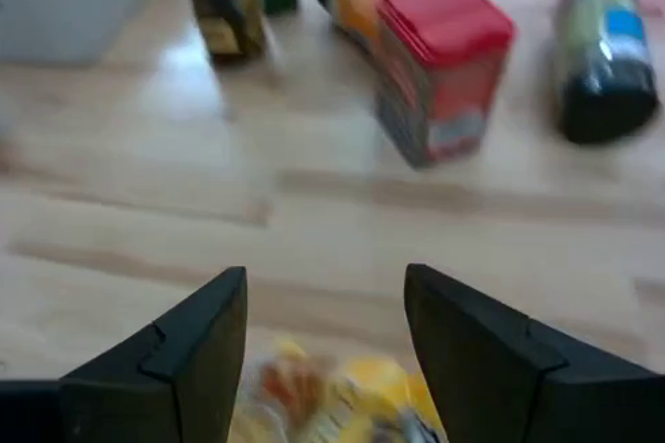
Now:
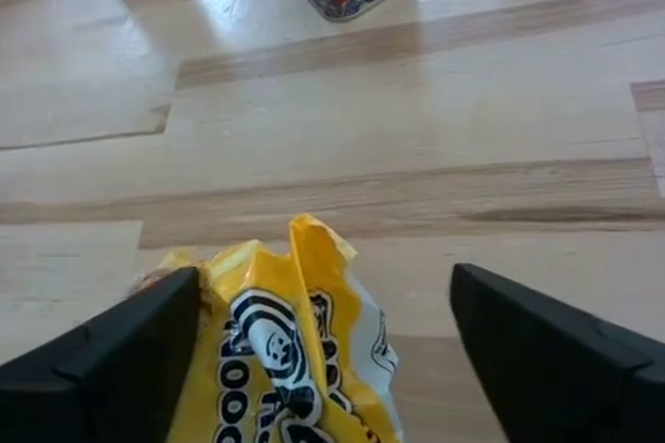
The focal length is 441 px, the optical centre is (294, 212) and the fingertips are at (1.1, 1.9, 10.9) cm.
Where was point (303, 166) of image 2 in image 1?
[382, 285]
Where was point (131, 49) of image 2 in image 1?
[236, 145]
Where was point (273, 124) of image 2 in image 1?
[359, 243]
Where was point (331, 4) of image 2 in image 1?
[416, 154]
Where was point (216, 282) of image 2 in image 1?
[375, 391]
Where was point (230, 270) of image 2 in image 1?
[389, 386]
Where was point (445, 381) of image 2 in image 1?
out of view
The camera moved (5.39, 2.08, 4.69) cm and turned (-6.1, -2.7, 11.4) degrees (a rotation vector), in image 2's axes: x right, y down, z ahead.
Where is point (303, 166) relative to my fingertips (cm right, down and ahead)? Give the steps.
Match in image 1: (382, 285)
Lens distortion: small
Without the rotation = (382, 285) rotated by (6.1, 2.7, -11.4) degrees = (411, 217)
Disparity in x = 411 − 303 = 108 px
Pixels from centre = 411 − 294 = 117 px
Depth = (focal length × move right − pixels from centre × move ahead) ÷ disparity = (441 × 5.39 − 117 × 4.69) ÷ 108 = (2376.99 − 548.73) ÷ 108 = 1828.26 ÷ 108 = 16.9 cm
Right of the camera = (x − centre x) × depth ÷ focal length = (303 − 294) × 16.9 ÷ 441 = 0.3 cm
Down from the camera = (y − centre y) × depth ÷ focal length = (166 − 212) × 16.9 ÷ 441 = -1.8 cm
From the fingertips = (right, down, depth) − fingertips = (0.3, -1.8, 16.9) − (1.1, 1.9, 10.9) = (-0.8, -3.7, 6.0) cm
Between the fingers? no
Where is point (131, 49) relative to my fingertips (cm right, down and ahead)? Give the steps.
Match in image 1: (236, 145)
Lens distortion: small
Without the rotation = (236, 145) rotated by (6.1, 2.7, -11.4) degrees = (239, 108)
Disparity in x = 239 − 131 = 108 px
Pixels from centre = 239 − 294 = -55 px
Depth = (focal length × move right − pixels from centre × move ahead) ÷ disparity = (441 × 5.39 − (-55) × 4.69) ÷ 108 = (2376.99 − (-257.95)) ÷ 108 = 2634.94 ÷ 108 = 24.4 cm
Right of the camera = (x − centre x) × depth ÷ focal length = (131 − 294) × 24.4 ÷ 441 = -9.0 cm
Down from the camera = (y − centre y) × depth ÷ focal length = (49 − 212) × 24.4 ÷ 441 = -9.0 cm
From the fingertips = (right, down, depth) − fingertips = (-9.0, -9.0, 24.4) − (1.1, 1.9, 10.9) = (-10.1, -10.9, 13.5) cm
Between the fingers? no
